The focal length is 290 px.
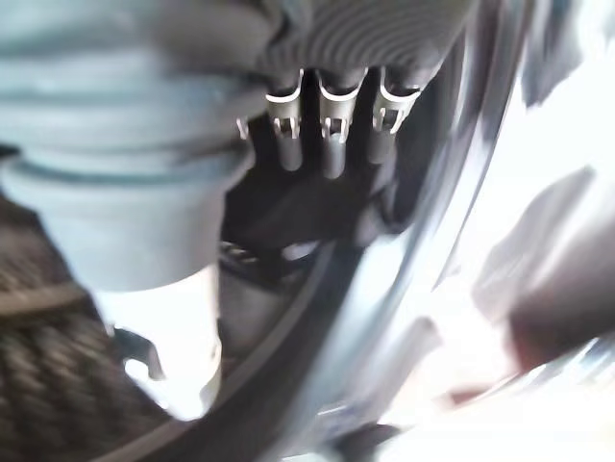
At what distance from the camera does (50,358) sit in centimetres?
10.5

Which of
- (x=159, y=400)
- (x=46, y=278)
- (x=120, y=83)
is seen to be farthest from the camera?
(x=46, y=278)

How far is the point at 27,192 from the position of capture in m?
0.03

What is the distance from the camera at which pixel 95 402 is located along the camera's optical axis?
109mm

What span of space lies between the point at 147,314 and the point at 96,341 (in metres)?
0.07

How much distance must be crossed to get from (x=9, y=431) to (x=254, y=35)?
143 mm

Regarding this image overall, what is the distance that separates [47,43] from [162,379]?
2.10 inches

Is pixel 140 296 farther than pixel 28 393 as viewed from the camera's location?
No

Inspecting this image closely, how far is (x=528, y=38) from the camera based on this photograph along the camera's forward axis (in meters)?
0.13

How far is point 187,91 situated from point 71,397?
12.9 cm

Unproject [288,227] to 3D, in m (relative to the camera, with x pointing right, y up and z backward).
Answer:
(-0.006, 0.003, -0.115)

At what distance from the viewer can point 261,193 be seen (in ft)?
0.35

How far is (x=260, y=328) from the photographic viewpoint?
0.12 metres

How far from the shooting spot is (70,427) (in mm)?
105

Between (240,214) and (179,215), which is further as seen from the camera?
(240,214)

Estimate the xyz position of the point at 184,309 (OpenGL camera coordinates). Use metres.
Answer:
(-0.020, -0.012, -0.048)

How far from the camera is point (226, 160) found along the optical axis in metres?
0.04

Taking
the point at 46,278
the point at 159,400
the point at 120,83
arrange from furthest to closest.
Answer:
the point at 46,278 > the point at 159,400 > the point at 120,83

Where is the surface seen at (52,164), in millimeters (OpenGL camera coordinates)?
(-29, 8, -33)

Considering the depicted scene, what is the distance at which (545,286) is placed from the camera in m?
0.20

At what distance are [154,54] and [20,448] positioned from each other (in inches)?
5.47

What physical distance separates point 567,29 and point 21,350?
0.882ft

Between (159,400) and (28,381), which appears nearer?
(159,400)
